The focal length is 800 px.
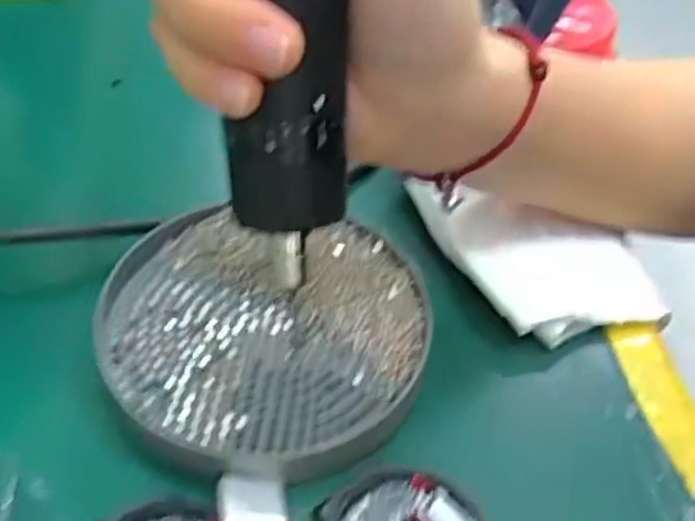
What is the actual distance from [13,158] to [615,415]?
1.385ft

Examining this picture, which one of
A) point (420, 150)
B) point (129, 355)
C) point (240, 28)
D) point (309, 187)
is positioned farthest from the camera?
point (129, 355)

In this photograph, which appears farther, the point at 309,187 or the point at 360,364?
the point at 360,364

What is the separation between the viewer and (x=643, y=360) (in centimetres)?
29.3

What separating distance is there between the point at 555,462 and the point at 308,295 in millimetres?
131

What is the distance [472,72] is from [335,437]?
0.386ft

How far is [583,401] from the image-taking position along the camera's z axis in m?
0.336

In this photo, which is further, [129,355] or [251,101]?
[129,355]

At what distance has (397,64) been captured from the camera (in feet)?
0.701

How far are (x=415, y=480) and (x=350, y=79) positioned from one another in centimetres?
12.1

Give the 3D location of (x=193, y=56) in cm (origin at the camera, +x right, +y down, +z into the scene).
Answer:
(-3.8, -5.0, 19.9)

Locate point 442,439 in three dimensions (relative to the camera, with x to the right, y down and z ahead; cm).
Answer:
(4.0, 7.7, 34.1)

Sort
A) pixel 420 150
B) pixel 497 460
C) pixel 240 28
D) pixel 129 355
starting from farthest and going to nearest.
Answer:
1. pixel 497 460
2. pixel 129 355
3. pixel 420 150
4. pixel 240 28

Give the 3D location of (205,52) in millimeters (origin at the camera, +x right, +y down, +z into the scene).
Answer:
(-35, -50, 197)

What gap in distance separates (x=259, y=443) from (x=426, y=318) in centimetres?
7.5

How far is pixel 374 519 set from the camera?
23.7 cm

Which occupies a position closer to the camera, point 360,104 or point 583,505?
point 360,104

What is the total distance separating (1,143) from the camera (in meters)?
0.529

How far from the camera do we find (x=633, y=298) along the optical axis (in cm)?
30.7

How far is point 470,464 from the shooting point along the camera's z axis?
340mm

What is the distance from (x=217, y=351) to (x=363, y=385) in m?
0.052

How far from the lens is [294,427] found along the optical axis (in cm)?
25.7

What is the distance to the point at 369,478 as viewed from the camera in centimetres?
24.4
